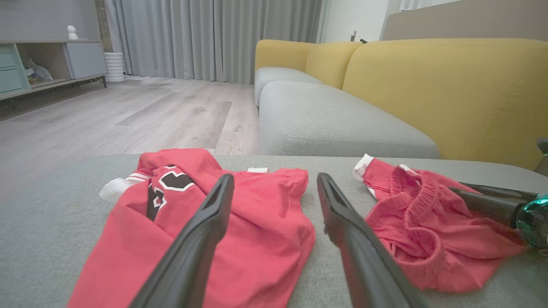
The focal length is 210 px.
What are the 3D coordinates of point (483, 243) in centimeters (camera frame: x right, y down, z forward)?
(20.5, 7.8, 19.5)

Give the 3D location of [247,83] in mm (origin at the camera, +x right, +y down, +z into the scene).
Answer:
(-428, -1316, 3406)

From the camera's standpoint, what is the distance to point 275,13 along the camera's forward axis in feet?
9.93

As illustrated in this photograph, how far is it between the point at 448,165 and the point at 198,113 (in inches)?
68.28

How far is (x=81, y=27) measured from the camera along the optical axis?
87.70 inches

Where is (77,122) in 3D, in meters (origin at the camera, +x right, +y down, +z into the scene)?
(-1.334, -0.278, 1.371)

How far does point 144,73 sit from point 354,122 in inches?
141.64

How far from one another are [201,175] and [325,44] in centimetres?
226.8

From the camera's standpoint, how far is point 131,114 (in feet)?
5.24

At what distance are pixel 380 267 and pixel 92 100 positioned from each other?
99.45 inches

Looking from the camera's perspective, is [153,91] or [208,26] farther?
[208,26]

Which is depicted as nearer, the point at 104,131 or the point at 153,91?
the point at 104,131

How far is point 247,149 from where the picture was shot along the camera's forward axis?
1.25 meters

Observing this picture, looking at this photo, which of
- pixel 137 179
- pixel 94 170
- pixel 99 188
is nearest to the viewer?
pixel 137 179

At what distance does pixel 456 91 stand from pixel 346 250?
87.8 cm

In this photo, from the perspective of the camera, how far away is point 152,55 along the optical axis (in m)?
3.08

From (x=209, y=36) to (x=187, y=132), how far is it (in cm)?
240.7

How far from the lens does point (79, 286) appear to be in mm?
144

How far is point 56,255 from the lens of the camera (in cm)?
17.8

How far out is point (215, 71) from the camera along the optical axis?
3.29 meters

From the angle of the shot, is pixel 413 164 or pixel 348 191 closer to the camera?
pixel 348 191

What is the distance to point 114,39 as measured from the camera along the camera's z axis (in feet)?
9.32

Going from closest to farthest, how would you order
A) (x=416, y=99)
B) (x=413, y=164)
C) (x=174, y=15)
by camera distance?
(x=413, y=164)
(x=416, y=99)
(x=174, y=15)
